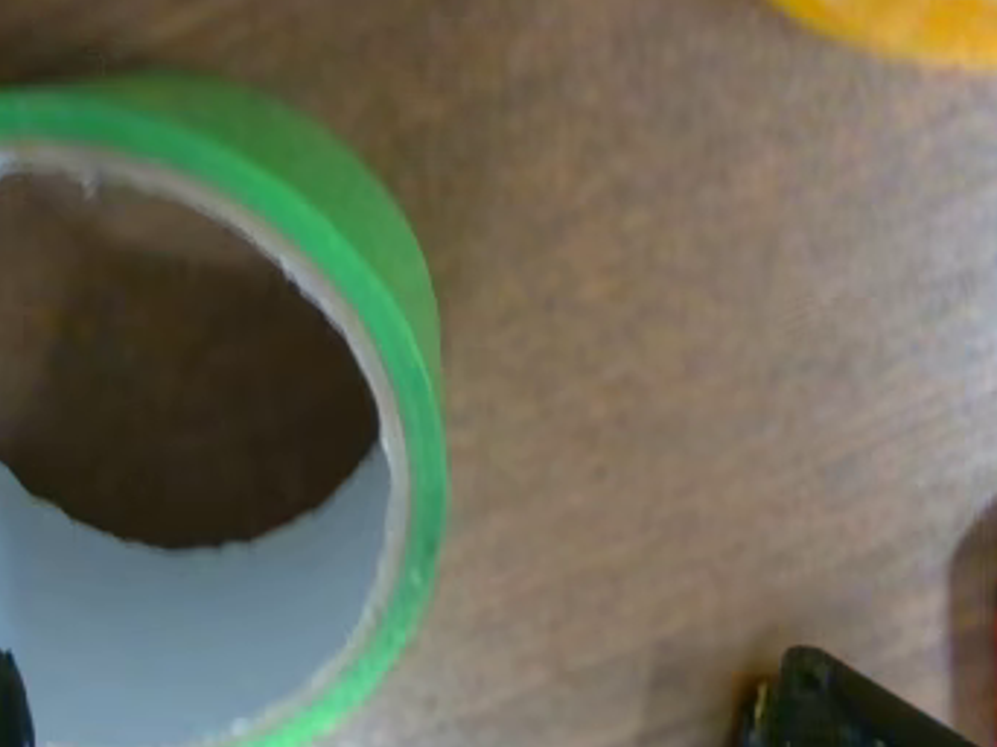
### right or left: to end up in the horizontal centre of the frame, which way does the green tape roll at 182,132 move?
right

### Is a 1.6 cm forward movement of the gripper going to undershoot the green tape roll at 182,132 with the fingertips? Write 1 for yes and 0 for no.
1

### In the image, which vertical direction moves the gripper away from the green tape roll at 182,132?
down

